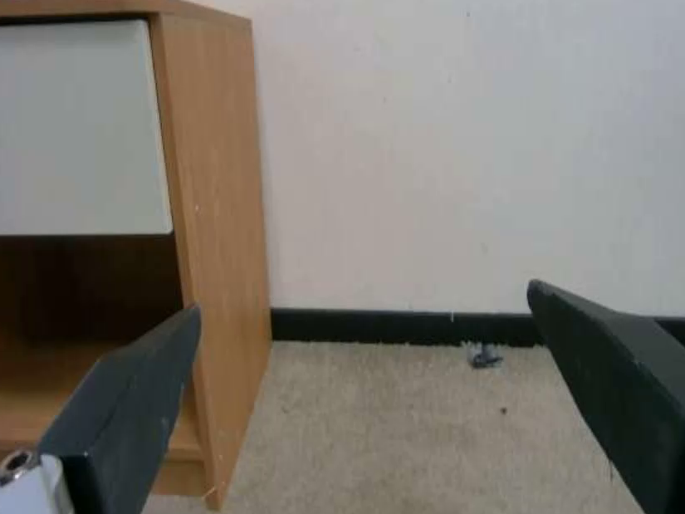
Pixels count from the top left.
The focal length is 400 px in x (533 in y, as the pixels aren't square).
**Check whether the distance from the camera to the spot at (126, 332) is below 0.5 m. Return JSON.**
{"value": false}

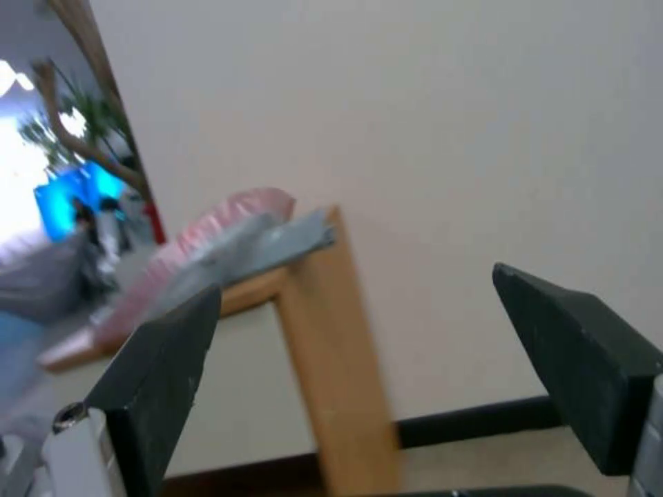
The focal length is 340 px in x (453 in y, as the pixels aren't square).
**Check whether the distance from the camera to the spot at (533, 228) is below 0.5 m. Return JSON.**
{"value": false}

